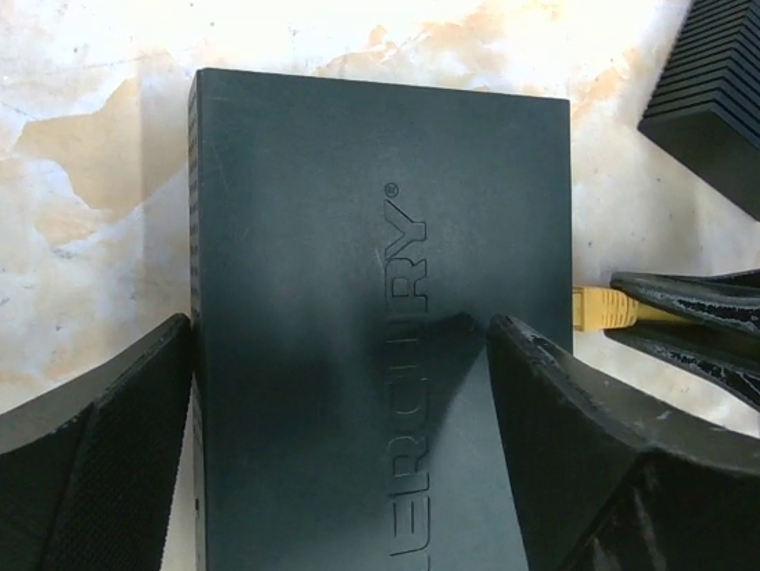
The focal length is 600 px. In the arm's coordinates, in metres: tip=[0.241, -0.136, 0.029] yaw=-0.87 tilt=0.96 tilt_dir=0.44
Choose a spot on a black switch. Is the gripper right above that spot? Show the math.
Black switch: pixel (305, 227)
Where the gripper would land: (347, 331)
Gap right in the picture ≈ -0.014 m
Gap up in the picture ≈ 0.025 m
Picture right, in the arm's axes = (cos(yaw), sin(yaw)) = (cos(-0.87), sin(-0.87)) = (0.645, -0.764)
Picture up, in the arm's axes = (-sin(yaw), cos(yaw)) = (0.764, 0.645)
Move = gap right * picture right + gap up * picture up = -0.014 * (0.645, -0.764) + 0.025 * (0.764, 0.645) = (0.010, 0.027) m
Target = tip + move = (0.241, -0.136) + (0.010, 0.027) = (0.251, -0.109) m
Length of the move = sqrt(0.010^2 + 0.027^2) = 0.029 m
Lined up (within 0.02 m)? 0.029 >= 0.02, so no
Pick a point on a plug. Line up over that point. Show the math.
Plug: pixel (600, 308)
Where the gripper would land: (347, 331)
Gap right in the picture ≈ 0.078 m
Gap up in the picture ≈ 0.005 m
Picture right, in the arm's axes = (cos(yaw), sin(yaw)) = (cos(-0.87), sin(-0.87)) = (0.645, -0.764)
Picture up, in the arm's axes = (-sin(yaw), cos(yaw)) = (0.764, 0.645)
Move = gap right * picture right + gap up * picture up = 0.078 * (0.645, -0.764) + 0.005 * (0.764, 0.645) = (0.054, -0.056) m
Target = tip + move = (0.241, -0.136) + (0.054, -0.056) = (0.295, -0.192) m
Length of the move = sqrt(0.054^2 + (-0.056)^2) = 0.078 m
Lined up before the move (within 0.02 m)? 0.078 >= 0.02, so no
